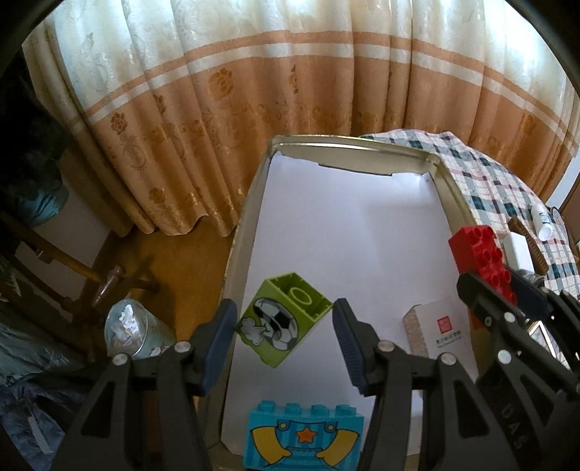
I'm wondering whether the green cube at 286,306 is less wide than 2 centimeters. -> No.
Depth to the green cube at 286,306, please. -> 9.6 centimeters.
